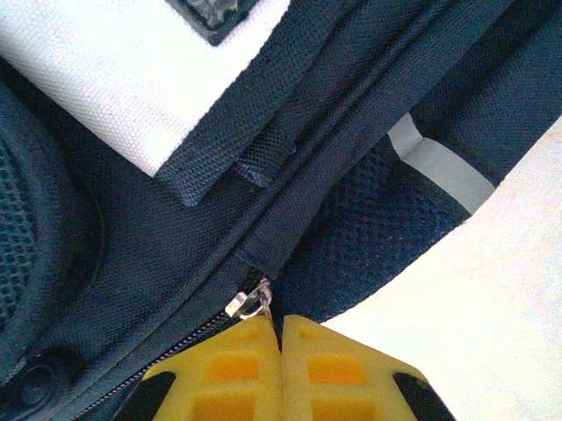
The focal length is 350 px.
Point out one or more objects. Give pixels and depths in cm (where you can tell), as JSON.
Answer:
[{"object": "metal zipper slider", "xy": [248, 301], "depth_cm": 9.6}, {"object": "mesh panel", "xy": [369, 228]}]

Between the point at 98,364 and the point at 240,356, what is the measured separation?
0.05 m

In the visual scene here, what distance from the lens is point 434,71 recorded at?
8.3cm

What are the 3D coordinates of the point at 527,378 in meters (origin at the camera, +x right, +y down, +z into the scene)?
(0.119, 0.081, 0.164)

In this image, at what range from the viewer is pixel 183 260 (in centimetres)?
9.3

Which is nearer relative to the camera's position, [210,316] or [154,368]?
[154,368]

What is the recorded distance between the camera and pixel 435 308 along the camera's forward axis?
15.8 cm

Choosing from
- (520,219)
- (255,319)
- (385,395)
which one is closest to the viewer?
(385,395)

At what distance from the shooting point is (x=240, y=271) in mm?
94

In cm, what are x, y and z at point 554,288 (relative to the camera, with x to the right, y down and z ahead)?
(12.5, 3.6, 15.5)

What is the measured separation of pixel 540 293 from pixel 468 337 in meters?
0.04

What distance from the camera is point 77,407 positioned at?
10.4cm

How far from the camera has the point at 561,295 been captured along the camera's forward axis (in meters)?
0.15

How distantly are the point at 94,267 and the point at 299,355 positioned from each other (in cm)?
6.0

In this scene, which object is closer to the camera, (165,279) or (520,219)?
(165,279)

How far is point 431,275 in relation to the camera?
0.508 ft

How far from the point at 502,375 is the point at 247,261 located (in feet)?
0.50

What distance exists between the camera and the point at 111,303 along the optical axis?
0.311 ft
